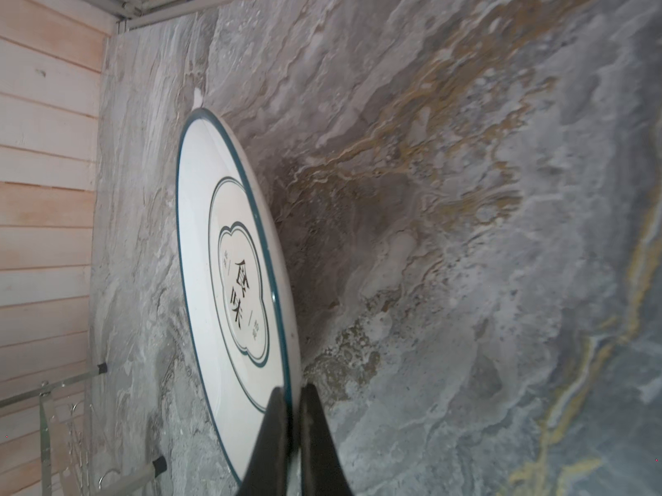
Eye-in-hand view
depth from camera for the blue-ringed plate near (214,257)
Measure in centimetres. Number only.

19.5

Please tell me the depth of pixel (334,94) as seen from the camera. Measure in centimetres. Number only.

15.6

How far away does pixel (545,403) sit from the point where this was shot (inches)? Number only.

4.5

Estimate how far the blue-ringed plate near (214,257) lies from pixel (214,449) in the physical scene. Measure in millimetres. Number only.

170

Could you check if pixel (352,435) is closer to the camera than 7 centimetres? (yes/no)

No

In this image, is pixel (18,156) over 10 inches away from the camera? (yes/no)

Yes

